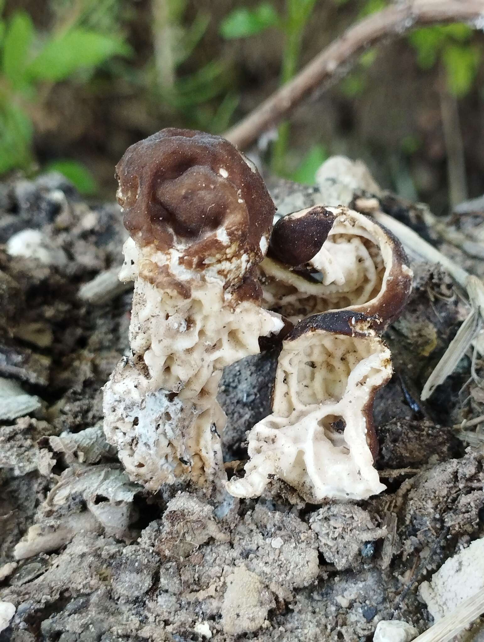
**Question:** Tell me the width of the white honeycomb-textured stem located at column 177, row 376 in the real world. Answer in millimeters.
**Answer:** Around 21 millimeters.

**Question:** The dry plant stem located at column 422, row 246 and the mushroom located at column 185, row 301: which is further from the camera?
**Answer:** The dry plant stem.

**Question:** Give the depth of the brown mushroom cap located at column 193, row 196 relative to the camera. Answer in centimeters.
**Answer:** Around 14.0 centimeters.

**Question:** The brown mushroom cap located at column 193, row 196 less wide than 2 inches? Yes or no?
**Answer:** Yes.

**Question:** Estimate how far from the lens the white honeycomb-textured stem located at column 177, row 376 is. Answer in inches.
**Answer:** Around 6.2 inches.

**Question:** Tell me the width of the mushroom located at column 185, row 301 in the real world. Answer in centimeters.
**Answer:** Around 3.2 centimeters.

